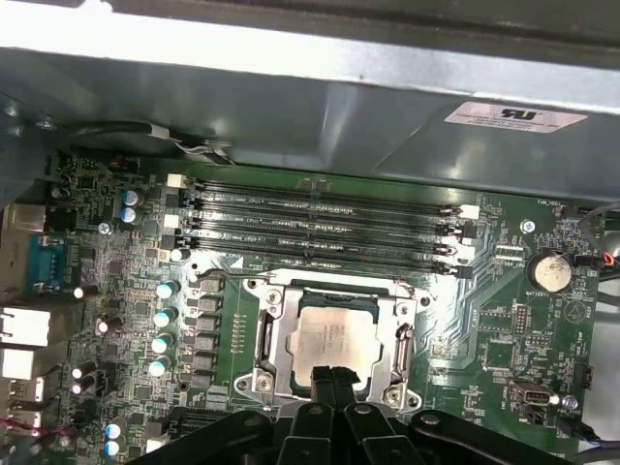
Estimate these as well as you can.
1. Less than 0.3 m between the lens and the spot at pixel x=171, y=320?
yes
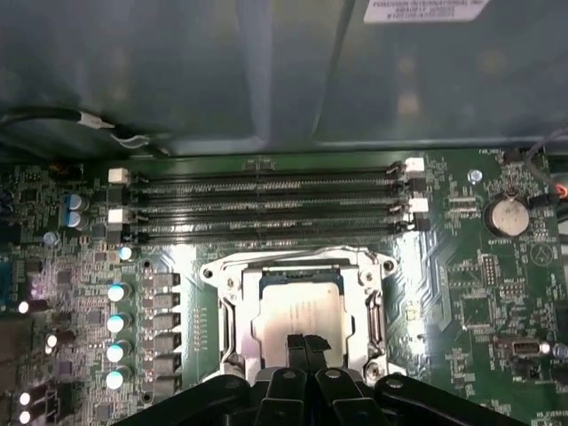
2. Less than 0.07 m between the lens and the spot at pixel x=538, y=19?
no
